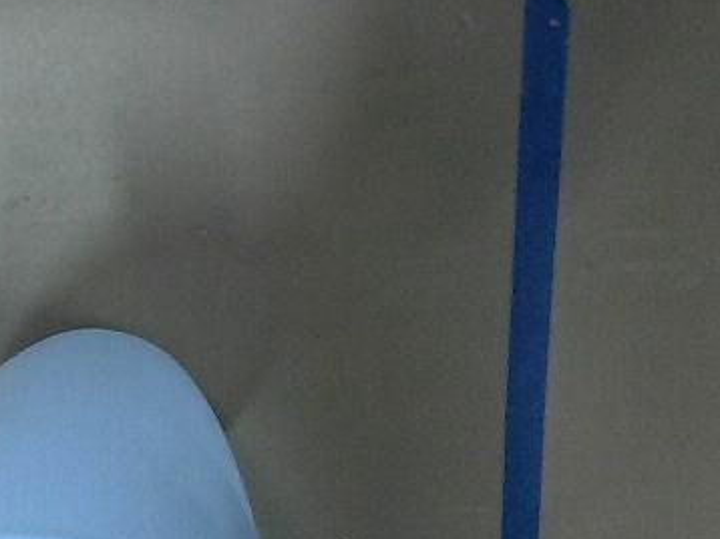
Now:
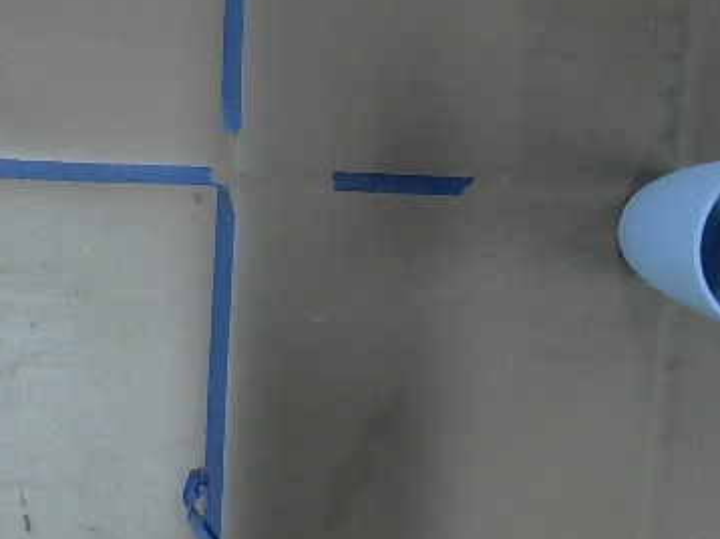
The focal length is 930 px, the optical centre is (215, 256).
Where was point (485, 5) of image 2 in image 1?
out of view
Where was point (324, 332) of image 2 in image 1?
out of view
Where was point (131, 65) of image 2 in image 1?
out of view
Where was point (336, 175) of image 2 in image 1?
out of view
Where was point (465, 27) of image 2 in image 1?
out of view
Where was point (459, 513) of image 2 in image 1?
out of view
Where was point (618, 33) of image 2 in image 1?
out of view
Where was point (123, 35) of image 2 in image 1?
out of view
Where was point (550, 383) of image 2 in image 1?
out of view
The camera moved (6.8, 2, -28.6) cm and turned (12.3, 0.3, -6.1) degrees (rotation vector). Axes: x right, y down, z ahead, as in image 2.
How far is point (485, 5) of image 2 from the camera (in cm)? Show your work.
Match in image 1: out of view, so can't triangulate
Estimated depth ~ 47.9 cm
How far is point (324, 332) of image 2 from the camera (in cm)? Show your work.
Match in image 1: out of view, so can't triangulate
Estimated depth ~ 49.8 cm
